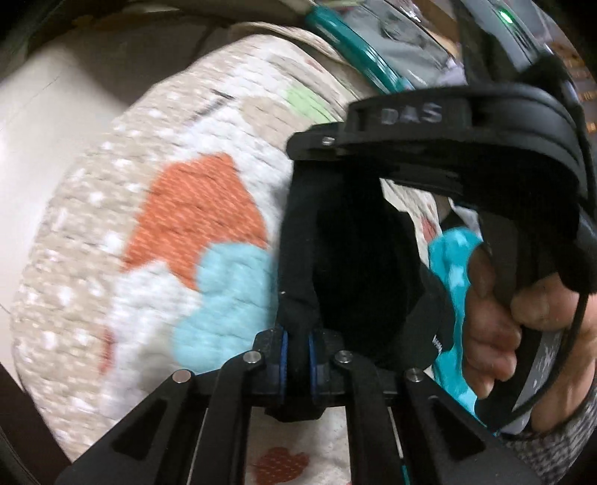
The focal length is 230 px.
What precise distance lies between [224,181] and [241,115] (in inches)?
3.06

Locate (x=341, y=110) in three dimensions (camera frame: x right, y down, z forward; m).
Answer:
(0.071, -0.223, 0.310)

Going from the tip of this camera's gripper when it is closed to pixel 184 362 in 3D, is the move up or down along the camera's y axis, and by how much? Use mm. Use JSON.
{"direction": "down", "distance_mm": 21}

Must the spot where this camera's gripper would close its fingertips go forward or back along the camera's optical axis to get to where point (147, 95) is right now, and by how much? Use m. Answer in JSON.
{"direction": "forward", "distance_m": 0.021}

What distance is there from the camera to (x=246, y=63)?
8.08 inches

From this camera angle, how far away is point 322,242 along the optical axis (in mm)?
136

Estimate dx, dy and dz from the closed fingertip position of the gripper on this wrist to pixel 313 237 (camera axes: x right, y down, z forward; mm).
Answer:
(10, -43, 3)

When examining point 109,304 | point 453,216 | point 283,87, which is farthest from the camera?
point 453,216

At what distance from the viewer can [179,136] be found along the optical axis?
133mm

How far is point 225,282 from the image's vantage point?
4.85 inches

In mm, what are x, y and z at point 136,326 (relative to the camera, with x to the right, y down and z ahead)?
(-78, 36, 86)

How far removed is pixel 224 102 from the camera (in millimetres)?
165

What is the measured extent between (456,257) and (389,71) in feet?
1.611

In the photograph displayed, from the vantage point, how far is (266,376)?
71mm

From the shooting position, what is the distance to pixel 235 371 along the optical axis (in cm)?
6.7

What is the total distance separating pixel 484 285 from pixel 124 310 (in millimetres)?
165

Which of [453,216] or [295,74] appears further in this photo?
[453,216]

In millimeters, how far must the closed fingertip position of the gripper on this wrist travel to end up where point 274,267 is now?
34

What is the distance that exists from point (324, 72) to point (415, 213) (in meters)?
0.337

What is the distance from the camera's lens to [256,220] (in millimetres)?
150

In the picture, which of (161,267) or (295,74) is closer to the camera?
(161,267)

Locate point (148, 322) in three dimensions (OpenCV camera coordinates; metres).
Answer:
(-0.072, 0.035, 0.091)

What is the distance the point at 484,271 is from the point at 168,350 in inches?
5.91

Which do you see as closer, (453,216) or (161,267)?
(161,267)

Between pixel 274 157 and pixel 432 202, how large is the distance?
1.921 feet

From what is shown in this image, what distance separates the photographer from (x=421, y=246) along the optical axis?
1.341 feet

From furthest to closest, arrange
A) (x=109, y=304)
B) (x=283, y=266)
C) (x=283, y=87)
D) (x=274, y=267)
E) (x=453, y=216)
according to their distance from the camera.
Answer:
(x=453, y=216) > (x=283, y=87) > (x=274, y=267) > (x=283, y=266) > (x=109, y=304)
